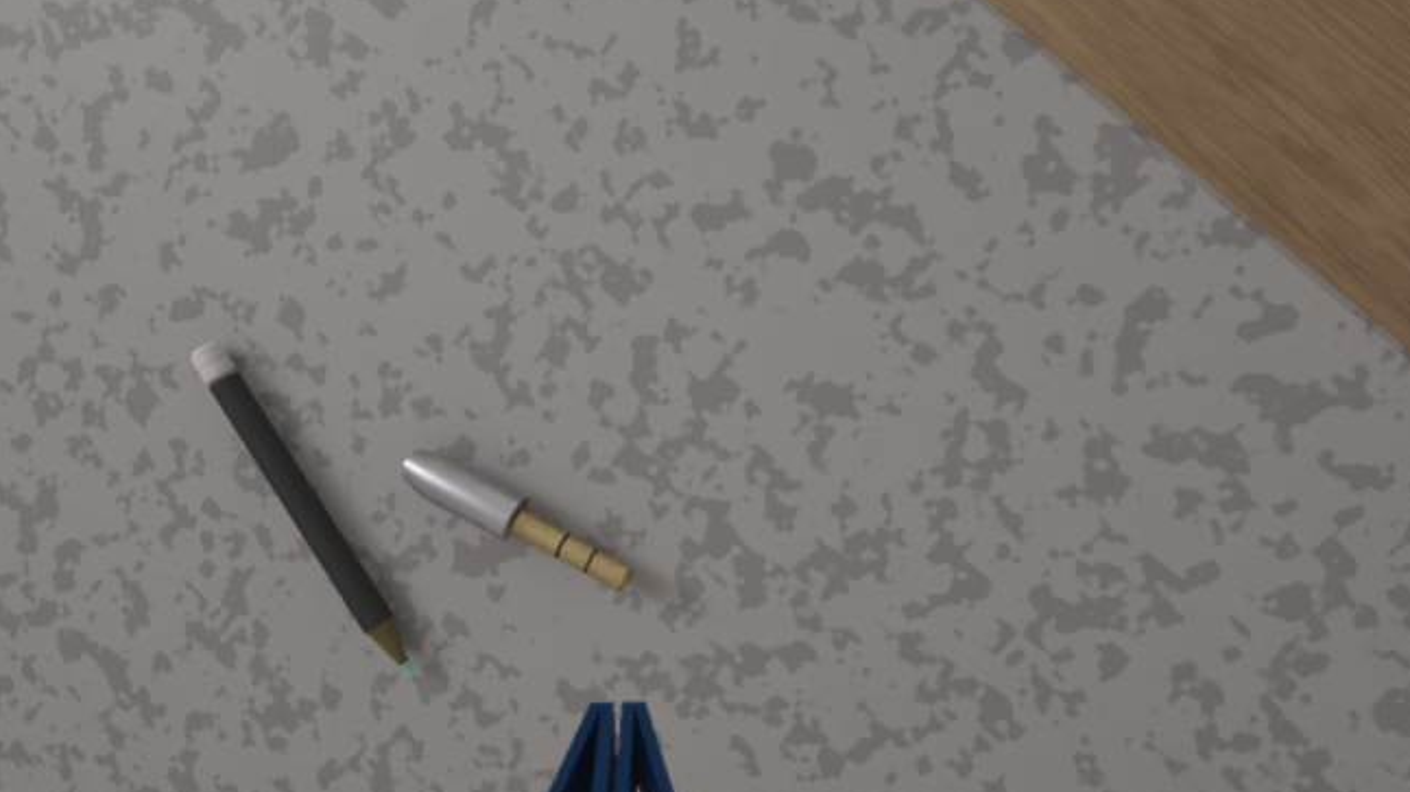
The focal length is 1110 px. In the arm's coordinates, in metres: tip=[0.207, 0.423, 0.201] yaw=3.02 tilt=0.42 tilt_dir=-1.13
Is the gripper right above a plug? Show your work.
Plug: at (505, 513)
Where the gripper would land: (751, 555)
Gap right in the picture ≈ -0.055 m
Gap up in the picture ≈ 0.010 m
Picture right, in the arm's axes = (cos(yaw), sin(yaw)) = (cos(3.02), sin(3.02)) = (-0.993, 0.121)
Picture up, in the arm's axes = (-sin(yaw), cos(yaw)) = (-0.121, -0.993)
Move = gap right * picture right + gap up * picture up = -0.055 * (-0.993, 0.121) + 0.010 * (-0.121, -0.993) = (0.053, -0.017) m
Goal = tip + move = (0.207, 0.423) + (0.053, -0.017) = (0.260, 0.406) m
Distance to move = sqrt(0.053^2 + (-0.017)^2) = 0.056 m
Lined up (within 0.02 m)? 0.056 >= 0.02, so no
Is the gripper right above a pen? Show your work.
Pen: at (300, 500)
Where the gripper would land: (751, 555)
Gap right in the picture ≈ -0.109 m
Gap up in the picture ≈ 0.011 m
Picture right, in the arm's axes = (cos(yaw), sin(yaw)) = (cos(3.02), sin(3.02)) = (-0.993, 0.121)
Picture up, in the arm's axes = (-sin(yaw), cos(yaw)) = (-0.121, -0.993)
Move = gap right * picture right + gap up * picture up = -0.109 * (-0.993, 0.121) + 0.011 * (-0.121, -0.993) = (0.107, -0.024) m
Goal = tip + move = (0.207, 0.423) + (0.107, -0.024) = (0.314, 0.399) m
Distance to move = sqrt(0.107^2 + (-0.024)^2) = 0.110 m
Lined up (within 0.02 m)? 0.110 >= 0.02, so no
